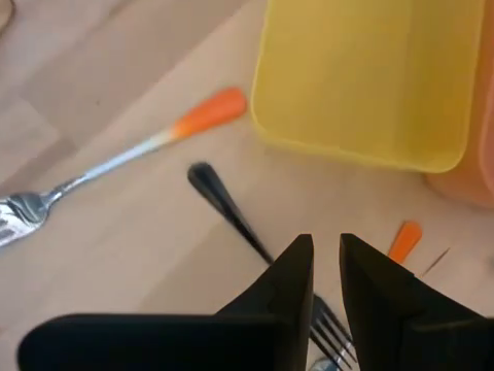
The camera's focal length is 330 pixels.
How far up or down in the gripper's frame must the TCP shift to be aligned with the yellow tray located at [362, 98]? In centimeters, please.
up 3.4 cm

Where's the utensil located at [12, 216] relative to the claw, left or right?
left

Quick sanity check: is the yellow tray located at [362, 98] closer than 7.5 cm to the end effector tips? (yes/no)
no

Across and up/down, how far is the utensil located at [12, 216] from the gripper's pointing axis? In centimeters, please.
left 18.2 cm / down 2.9 cm

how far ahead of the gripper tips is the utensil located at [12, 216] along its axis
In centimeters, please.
8.6 cm

